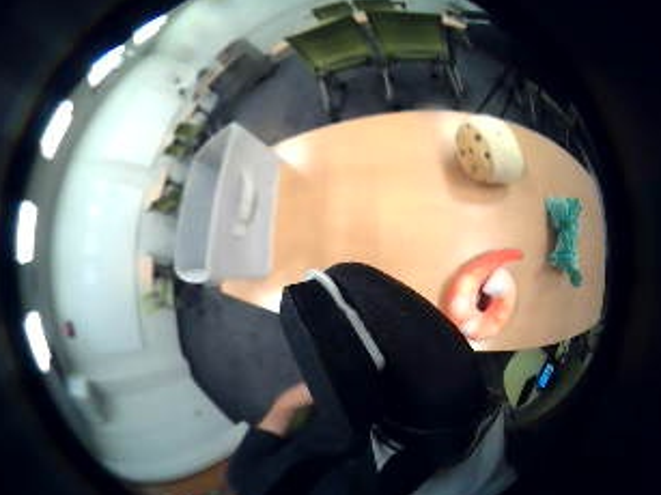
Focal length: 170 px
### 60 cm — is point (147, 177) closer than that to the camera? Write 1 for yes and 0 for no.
0

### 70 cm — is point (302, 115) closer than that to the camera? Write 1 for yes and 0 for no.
0

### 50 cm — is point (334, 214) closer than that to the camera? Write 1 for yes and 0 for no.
1

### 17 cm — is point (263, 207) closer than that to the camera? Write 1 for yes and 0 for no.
0

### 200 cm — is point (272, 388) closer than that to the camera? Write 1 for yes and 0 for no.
1

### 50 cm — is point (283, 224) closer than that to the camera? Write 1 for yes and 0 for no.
1

